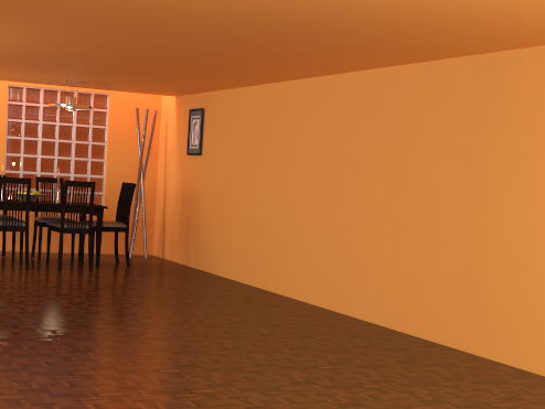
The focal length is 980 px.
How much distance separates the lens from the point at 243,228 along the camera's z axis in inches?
339

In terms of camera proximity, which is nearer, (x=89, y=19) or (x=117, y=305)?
(x=89, y=19)

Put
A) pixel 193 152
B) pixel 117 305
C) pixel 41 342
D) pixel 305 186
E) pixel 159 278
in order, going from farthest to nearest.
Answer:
pixel 193 152 > pixel 159 278 > pixel 305 186 > pixel 117 305 > pixel 41 342

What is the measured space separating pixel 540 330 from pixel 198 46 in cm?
265

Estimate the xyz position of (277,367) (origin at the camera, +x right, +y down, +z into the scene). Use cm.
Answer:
(2, 81, 484)

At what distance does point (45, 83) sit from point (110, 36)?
385 centimetres

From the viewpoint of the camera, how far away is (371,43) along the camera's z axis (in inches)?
220

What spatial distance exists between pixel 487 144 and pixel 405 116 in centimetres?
87

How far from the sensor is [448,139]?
6.01m

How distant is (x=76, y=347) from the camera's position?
4.97 metres

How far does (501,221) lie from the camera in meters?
5.52

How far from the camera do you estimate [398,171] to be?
255 inches

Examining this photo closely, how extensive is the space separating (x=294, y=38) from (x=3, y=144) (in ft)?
17.4

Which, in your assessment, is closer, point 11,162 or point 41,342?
point 41,342

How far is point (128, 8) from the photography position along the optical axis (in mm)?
4801

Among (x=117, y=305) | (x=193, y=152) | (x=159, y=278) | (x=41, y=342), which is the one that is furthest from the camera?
(x=193, y=152)

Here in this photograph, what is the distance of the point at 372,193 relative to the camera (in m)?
6.74

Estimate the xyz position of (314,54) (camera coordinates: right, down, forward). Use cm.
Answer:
(26, -93, 620)

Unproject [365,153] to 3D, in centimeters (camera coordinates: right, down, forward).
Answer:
(64, -35, 684)

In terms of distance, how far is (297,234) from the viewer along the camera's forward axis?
25.2 ft

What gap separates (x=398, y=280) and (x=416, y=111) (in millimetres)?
1082

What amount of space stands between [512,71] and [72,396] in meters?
3.06

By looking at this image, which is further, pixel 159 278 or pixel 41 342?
pixel 159 278
